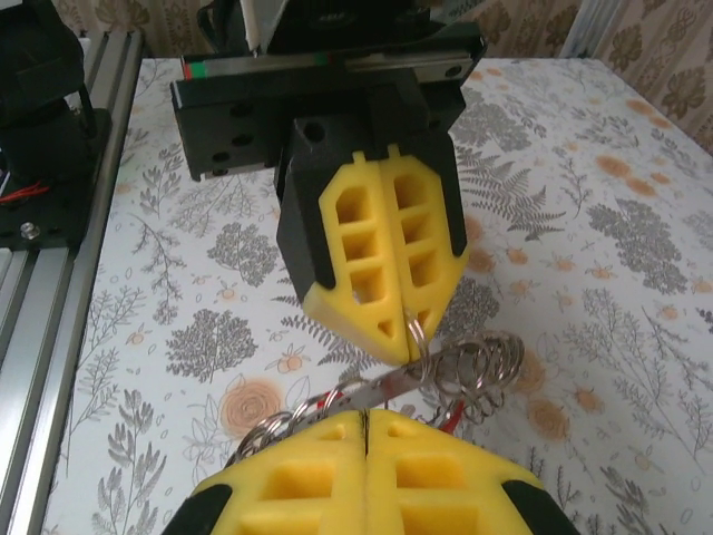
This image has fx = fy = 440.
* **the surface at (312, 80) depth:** 12.4 cm
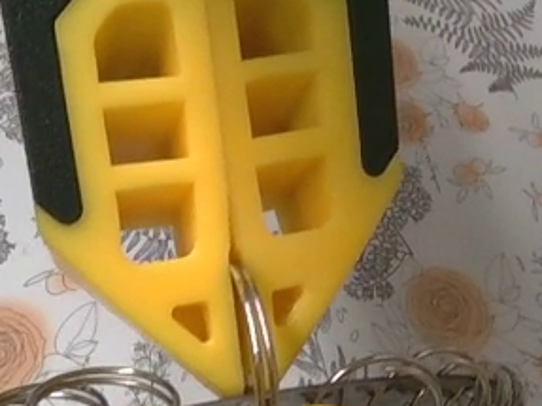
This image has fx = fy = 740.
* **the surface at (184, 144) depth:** 10.0 cm
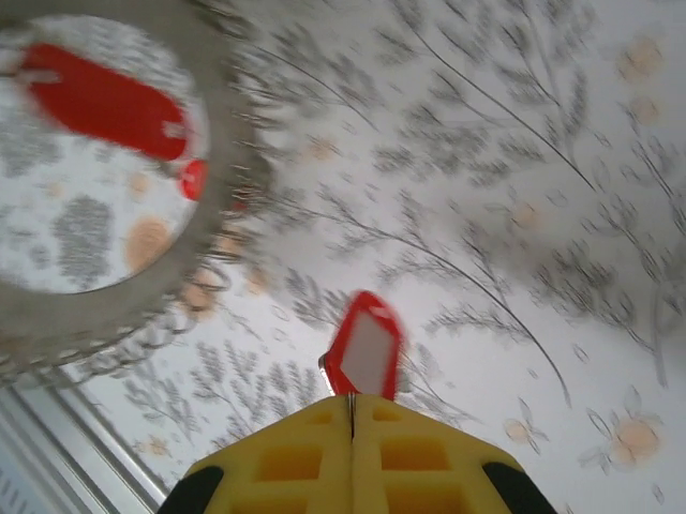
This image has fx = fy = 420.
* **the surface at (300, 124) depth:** 20.5 cm
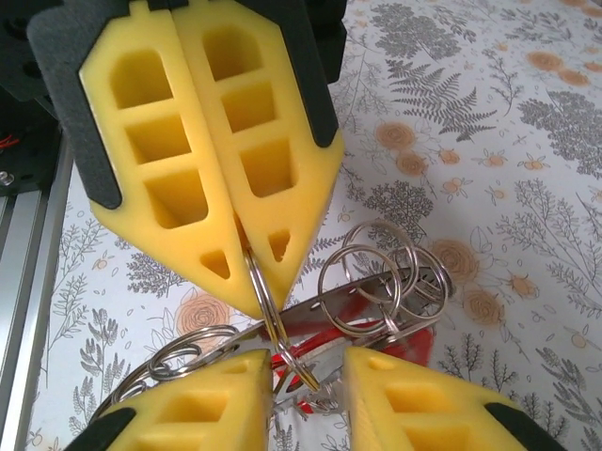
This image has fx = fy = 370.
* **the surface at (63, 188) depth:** 34.4 cm
